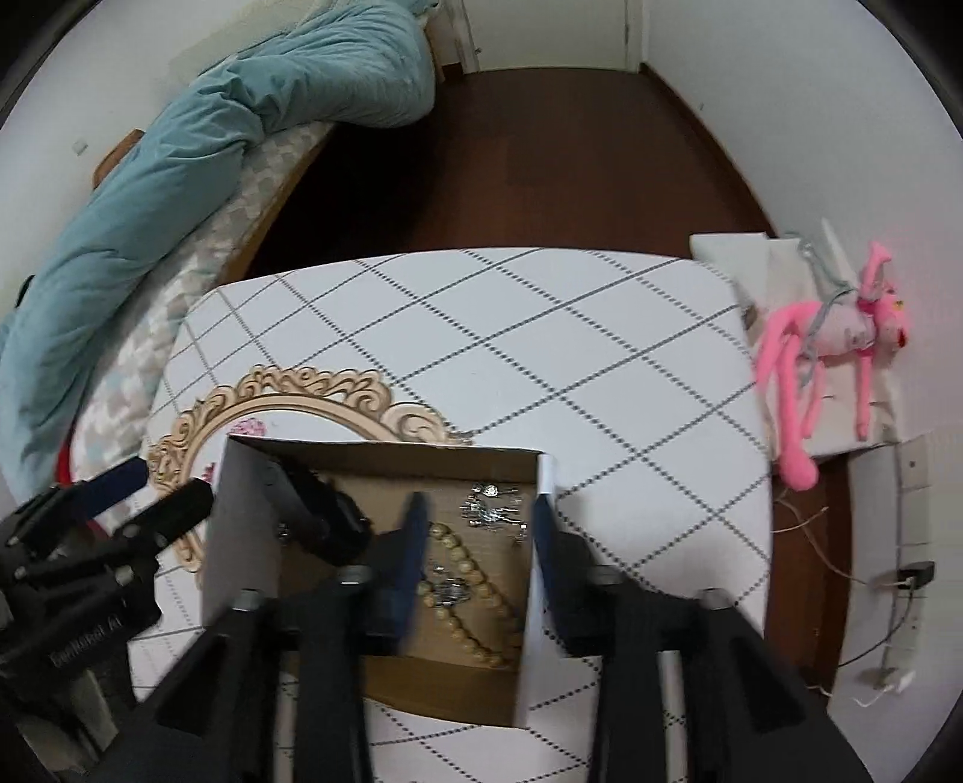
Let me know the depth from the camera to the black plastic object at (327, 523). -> 182 millimetres
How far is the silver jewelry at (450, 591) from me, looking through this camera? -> 194 millimetres
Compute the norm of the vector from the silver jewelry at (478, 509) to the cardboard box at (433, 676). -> 102 millimetres
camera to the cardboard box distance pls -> 163 millimetres
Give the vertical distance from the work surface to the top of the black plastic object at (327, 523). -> 57 millimetres
